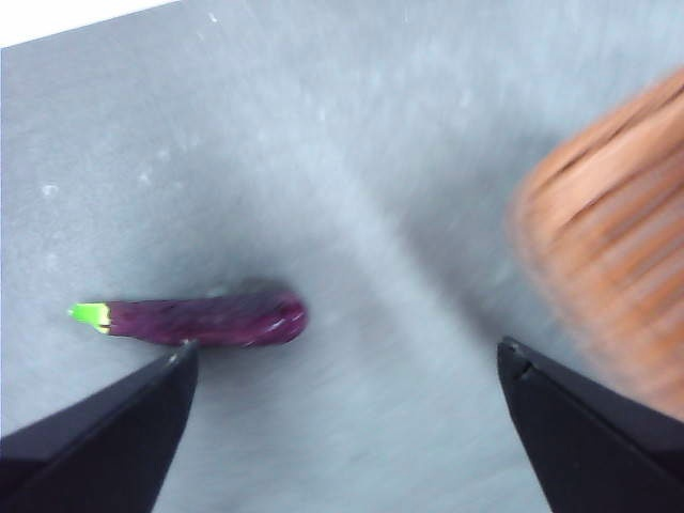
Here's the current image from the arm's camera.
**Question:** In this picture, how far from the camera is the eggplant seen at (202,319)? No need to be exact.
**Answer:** Approx. 36 cm.

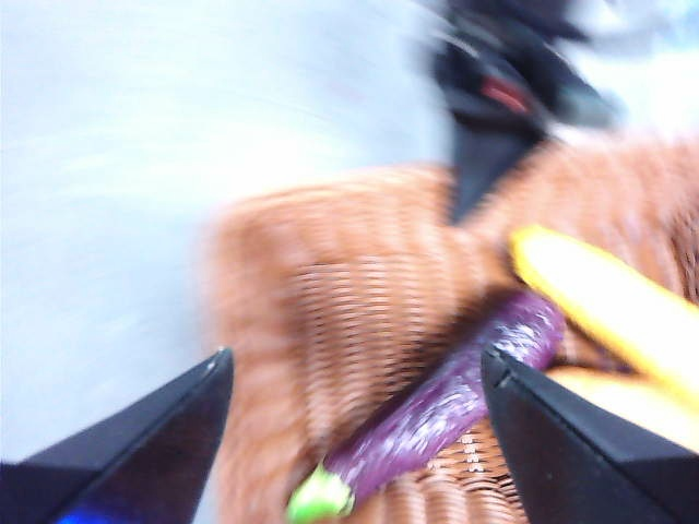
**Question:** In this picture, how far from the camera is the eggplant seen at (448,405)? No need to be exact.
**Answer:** Approx. 24 cm.

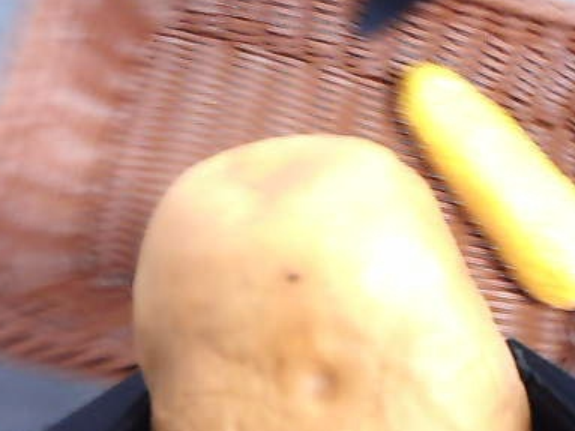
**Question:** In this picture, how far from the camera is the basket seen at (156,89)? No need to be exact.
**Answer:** Approx. 37 cm.

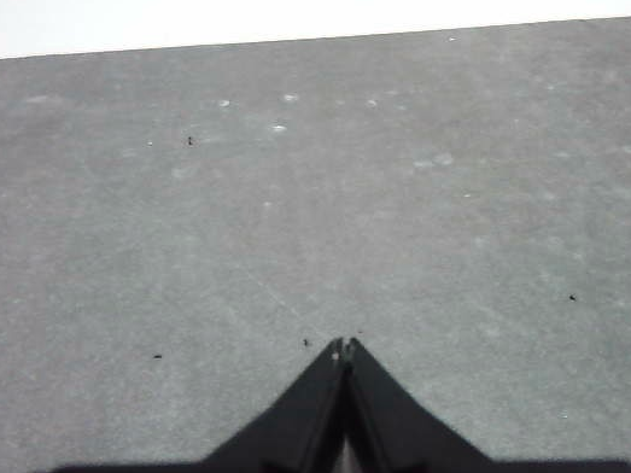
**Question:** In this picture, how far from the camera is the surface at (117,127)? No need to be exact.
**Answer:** Approx. 50 cm.

